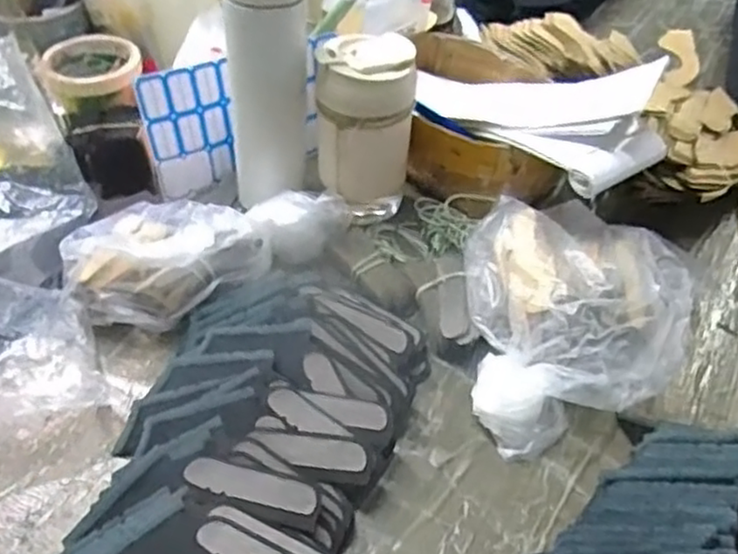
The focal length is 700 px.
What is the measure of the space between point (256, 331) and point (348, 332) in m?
0.067

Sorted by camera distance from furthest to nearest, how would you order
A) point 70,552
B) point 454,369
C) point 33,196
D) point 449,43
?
point 449,43 → point 33,196 → point 454,369 → point 70,552

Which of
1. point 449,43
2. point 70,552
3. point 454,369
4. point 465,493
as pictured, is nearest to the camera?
point 70,552

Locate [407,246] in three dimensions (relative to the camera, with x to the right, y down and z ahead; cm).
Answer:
(3.4, -2.7, 62.2)

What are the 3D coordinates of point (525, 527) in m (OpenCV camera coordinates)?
(0.099, 0.159, 0.448)

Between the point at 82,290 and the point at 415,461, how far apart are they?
0.278m

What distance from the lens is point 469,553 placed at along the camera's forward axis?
434 millimetres

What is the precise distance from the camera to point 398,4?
26.77 inches

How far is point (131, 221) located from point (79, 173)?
0.088 metres

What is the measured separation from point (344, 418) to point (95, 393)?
0.573 ft

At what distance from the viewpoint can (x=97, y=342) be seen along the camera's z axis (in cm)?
53.3

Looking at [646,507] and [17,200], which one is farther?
[17,200]

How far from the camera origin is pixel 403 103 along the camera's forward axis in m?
0.568

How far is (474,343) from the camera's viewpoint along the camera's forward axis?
53.8cm

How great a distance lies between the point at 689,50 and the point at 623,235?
1.412 feet

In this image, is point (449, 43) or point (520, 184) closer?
point (520, 184)

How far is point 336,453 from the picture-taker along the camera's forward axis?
1.467 feet

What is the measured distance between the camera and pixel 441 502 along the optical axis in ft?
1.507

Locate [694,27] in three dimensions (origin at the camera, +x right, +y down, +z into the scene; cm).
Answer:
(41.2, -31.6, 89.8)

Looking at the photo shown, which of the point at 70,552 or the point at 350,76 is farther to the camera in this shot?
the point at 350,76

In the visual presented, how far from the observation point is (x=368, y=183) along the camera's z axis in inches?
23.79

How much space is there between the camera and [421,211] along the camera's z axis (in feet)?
2.128

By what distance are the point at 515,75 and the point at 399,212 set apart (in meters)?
0.181
